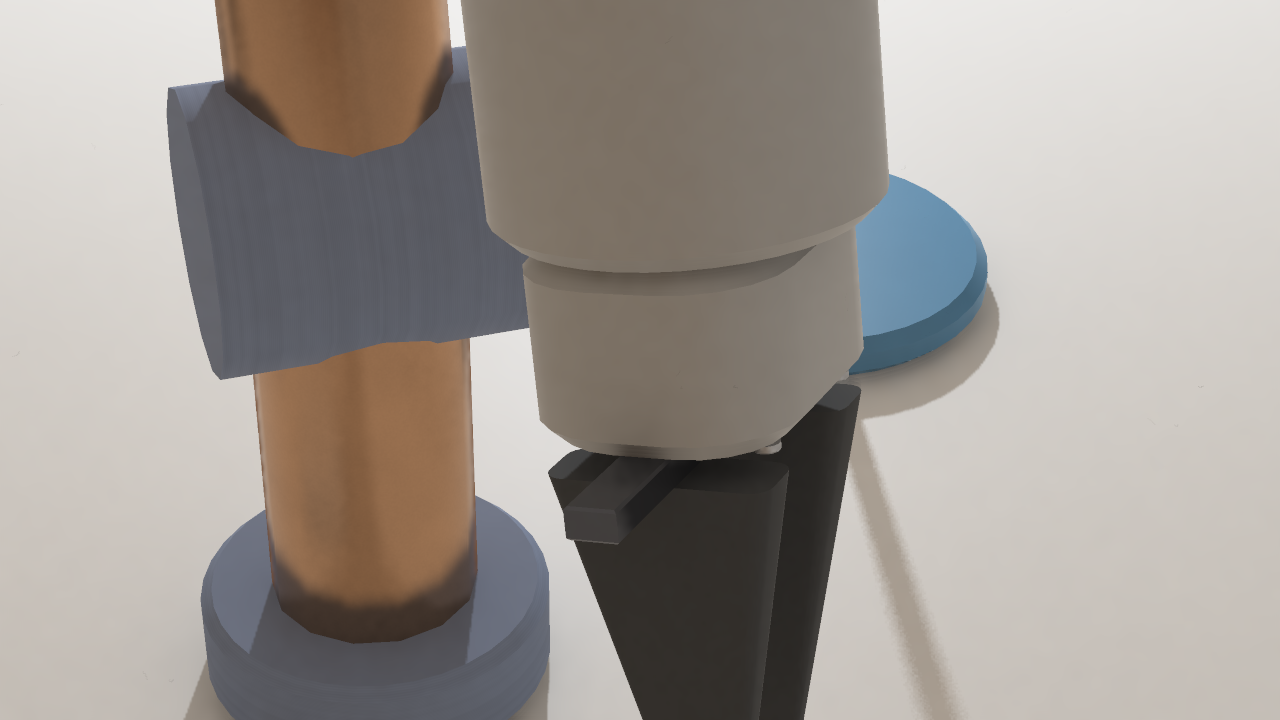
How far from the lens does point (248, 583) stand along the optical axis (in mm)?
894

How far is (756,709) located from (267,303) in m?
0.342

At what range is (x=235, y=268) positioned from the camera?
2.498 feet

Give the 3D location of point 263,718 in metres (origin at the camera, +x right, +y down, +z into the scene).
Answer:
(-0.124, 0.118, 0.869)

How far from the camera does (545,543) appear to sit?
38.11 inches

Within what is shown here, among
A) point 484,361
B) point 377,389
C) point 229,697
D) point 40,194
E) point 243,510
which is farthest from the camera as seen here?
point 40,194

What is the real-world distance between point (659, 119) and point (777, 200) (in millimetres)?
24

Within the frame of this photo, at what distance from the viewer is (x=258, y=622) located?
0.877 m

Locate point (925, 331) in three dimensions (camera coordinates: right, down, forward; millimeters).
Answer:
(115, -11, 1057)

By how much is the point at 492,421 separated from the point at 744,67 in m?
0.630

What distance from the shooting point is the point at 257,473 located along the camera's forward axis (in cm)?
100.1

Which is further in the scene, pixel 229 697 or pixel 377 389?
pixel 229 697

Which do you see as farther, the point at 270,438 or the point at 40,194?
the point at 40,194

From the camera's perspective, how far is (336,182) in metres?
0.767

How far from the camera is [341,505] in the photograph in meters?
0.836

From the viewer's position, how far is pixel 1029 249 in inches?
44.69

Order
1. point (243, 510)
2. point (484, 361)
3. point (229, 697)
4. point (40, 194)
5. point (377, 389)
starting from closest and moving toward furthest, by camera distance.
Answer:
point (377, 389), point (229, 697), point (243, 510), point (484, 361), point (40, 194)

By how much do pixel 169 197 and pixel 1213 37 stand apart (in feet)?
1.690

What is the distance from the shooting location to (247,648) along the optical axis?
86.7cm

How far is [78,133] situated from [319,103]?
477 mm

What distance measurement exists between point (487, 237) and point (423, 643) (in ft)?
0.522

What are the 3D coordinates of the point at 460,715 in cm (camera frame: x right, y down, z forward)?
(-5.9, 11.7, 86.6)

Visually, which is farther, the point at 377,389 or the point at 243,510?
the point at 243,510
